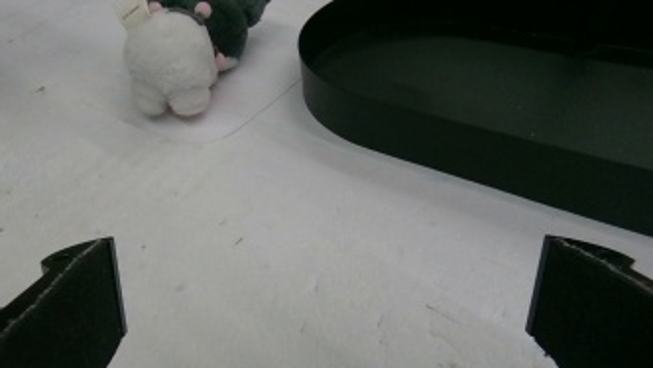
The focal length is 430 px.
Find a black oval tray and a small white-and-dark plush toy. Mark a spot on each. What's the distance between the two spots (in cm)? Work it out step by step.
Black oval tray: pixel (530, 95), depth ≈ 23.8 cm
Small white-and-dark plush toy: pixel (170, 52), depth ≈ 22.7 cm
Gap in the image plane ≈ 19.9 cm
Depth gap = 23.8 - 22.7 = 1.1 cm
Straight-line distance = √(gap in the image plane² + depth gap²) = √(19.9² + 1.1²) = 19.9 cm
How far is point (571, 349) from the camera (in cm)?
8.0
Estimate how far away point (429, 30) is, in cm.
29.7
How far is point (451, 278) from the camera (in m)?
0.167
